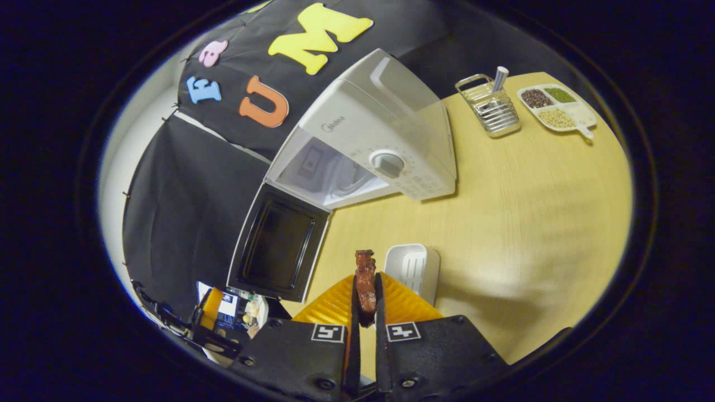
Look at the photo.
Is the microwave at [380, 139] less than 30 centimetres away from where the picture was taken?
yes

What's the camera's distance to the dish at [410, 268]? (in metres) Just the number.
0.250

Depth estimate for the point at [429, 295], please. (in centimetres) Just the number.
19.6

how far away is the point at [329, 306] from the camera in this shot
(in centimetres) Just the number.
8.8

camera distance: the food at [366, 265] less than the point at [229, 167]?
yes

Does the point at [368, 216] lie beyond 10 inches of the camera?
yes

